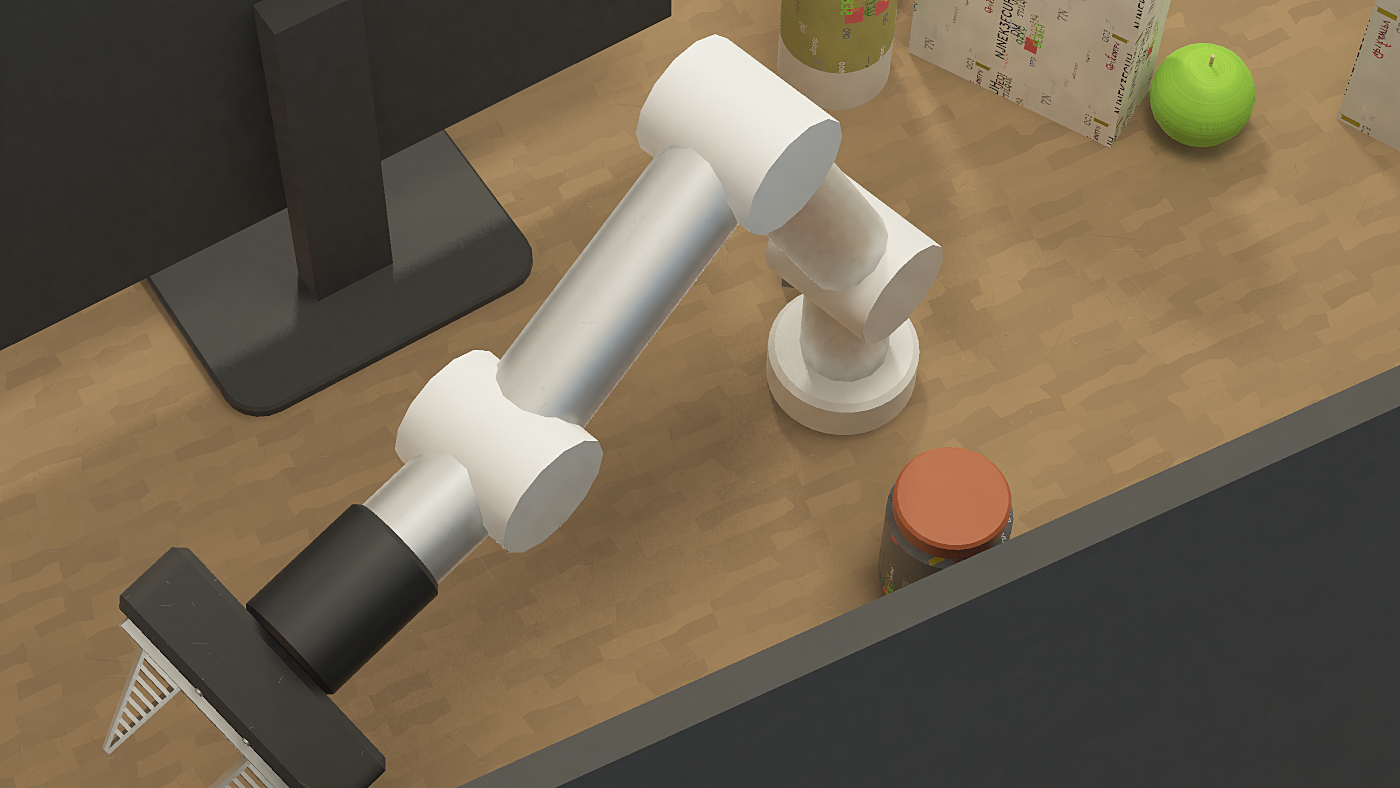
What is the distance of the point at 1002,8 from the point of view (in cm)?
193.2

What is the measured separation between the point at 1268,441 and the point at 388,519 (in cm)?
43.4

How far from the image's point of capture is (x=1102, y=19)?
1.886m

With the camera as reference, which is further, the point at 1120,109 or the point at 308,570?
the point at 1120,109

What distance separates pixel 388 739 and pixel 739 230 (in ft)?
1.376

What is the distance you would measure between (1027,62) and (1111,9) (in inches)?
3.90

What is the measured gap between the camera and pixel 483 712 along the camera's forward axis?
69.21 inches

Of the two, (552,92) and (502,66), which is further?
(552,92)

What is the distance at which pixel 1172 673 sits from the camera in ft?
5.346

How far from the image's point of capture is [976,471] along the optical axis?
1.740 m

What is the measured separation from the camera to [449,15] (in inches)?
70.56

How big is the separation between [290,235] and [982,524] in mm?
502

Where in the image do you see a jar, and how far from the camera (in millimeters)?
(942, 515), 1724 millimeters

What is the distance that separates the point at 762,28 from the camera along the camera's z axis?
6.660ft

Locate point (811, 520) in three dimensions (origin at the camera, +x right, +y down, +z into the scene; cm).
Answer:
(6.8, 7.7, 183.0)

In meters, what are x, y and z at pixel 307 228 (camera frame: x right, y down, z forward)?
(-0.240, -0.101, 1.827)

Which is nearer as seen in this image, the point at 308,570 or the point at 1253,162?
the point at 308,570

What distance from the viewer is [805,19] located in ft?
6.320
